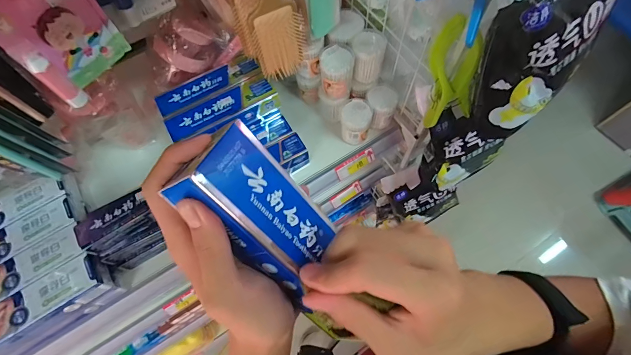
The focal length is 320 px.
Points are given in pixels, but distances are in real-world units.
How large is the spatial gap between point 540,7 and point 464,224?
2096 millimetres

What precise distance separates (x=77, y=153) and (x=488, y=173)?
2142mm

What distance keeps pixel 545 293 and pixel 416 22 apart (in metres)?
0.42

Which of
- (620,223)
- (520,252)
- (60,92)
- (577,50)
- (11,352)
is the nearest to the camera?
(60,92)

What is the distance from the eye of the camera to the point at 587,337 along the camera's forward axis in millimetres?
289

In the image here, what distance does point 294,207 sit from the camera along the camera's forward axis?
227 millimetres

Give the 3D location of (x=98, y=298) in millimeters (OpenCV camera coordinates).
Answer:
(-346, 193, 517)

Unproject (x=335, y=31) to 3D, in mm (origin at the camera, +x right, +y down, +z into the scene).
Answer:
(35, -259, 574)

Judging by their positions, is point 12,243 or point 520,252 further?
point 520,252

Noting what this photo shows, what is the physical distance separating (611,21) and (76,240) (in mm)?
2065

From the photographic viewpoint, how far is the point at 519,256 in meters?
1.97

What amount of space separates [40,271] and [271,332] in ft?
1.59

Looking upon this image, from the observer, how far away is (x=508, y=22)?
33.3cm

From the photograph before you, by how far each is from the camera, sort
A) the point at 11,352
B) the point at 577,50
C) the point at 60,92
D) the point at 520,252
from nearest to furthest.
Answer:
the point at 60,92 → the point at 577,50 → the point at 11,352 → the point at 520,252

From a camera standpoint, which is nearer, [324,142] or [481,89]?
[481,89]

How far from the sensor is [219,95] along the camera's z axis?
0.56 meters

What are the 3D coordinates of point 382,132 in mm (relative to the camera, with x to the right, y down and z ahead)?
(138, -92, 665)

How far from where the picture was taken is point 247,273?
0.697 feet

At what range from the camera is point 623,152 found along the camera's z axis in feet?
5.53

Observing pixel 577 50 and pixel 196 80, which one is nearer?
pixel 577 50

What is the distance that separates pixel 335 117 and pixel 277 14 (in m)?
0.27

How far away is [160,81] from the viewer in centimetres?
59.7

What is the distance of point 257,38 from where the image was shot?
437mm
